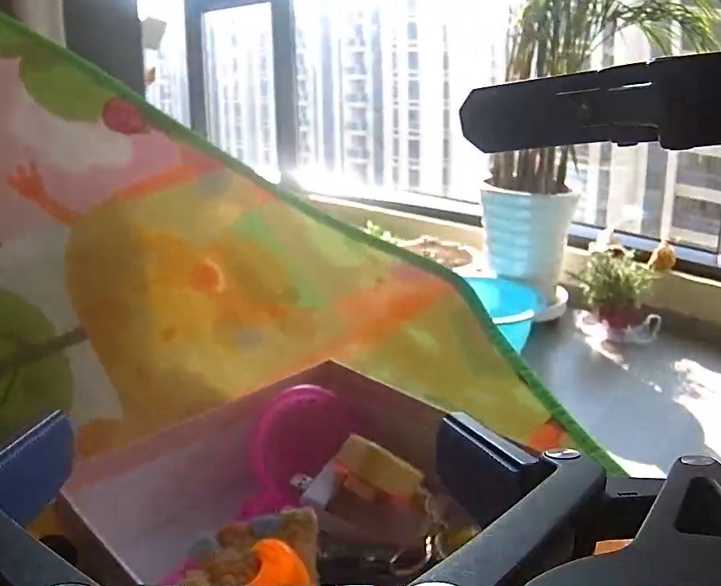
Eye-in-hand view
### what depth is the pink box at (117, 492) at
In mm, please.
roughly 296 mm

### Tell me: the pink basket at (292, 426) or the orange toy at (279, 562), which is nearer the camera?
the orange toy

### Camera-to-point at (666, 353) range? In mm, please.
roughly 1715 mm

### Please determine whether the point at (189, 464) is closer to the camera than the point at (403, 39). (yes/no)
yes

